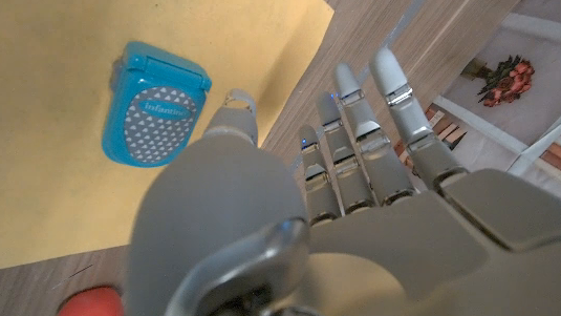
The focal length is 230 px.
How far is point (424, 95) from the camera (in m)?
0.456
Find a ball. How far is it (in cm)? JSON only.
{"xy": [86, 315], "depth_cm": 24.0}
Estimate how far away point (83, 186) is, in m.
0.188
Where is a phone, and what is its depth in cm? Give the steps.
Location: (153, 117)
Edge pixels: (131, 165), (170, 53)
Apparent size = sqrt((170 - 131)^2 + (165 - 53)^2) = 119 px
True size: about 8.1 cm
Depth = focal length * true size / apparent size = 230 * 8.1 / 119 = 15.7 cm
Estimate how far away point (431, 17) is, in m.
0.319
